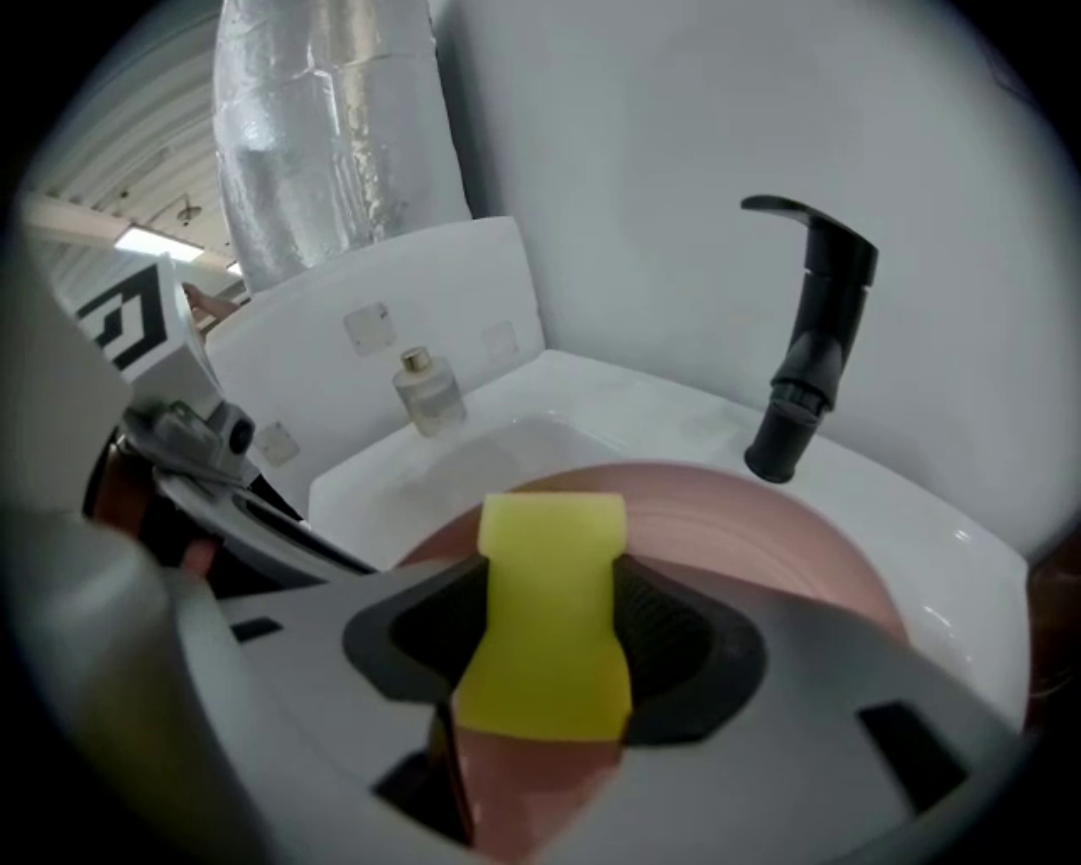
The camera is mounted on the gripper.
Query: Along whichever side is longest, how long is the small bottle at (426, 382)?
a. 4 inches
b. 2 inches
c. 8 inches
Result: a. 4 inches
Query: Please tell me the depth of the yellow scrubber at (558, 637) as seen from the camera. A rough figure will do.
Result: 3 inches
Query: Straight-line distance, the small bottle at (426, 382) to the yellow scrubber at (558, 637)?
a. 10 inches
b. 6 inches
Result: a. 10 inches
